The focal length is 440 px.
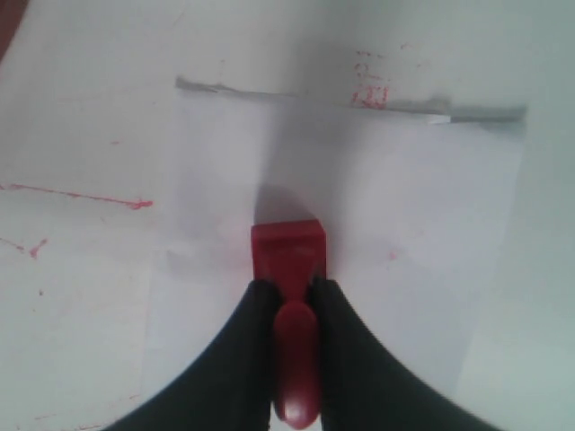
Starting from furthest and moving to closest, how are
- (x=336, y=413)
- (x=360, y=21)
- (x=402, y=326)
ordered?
(x=402, y=326) > (x=360, y=21) > (x=336, y=413)

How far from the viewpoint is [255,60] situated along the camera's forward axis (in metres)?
0.123

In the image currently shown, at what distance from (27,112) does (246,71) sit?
0.060 metres

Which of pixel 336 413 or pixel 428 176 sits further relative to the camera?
pixel 428 176

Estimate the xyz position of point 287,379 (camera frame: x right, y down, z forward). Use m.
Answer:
(0.001, 0.040, 0.097)

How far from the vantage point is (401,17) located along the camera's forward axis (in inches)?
4.91

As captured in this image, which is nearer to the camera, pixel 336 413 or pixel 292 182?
pixel 336 413

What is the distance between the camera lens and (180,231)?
13.1 cm

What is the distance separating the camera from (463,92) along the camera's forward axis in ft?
0.429

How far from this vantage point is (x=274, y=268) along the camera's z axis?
118 millimetres

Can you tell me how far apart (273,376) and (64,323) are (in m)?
0.072

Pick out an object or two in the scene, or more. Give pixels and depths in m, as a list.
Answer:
- red stamp (288, 249): 0.120 m
- white paper (413, 216): 0.137 m

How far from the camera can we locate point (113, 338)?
0.447 ft

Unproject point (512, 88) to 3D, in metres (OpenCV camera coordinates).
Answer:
(0.067, -0.032, 0.132)

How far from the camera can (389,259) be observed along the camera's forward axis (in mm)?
140

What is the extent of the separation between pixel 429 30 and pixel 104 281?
0.119 metres

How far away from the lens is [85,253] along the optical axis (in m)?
0.130

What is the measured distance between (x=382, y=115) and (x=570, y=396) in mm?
123
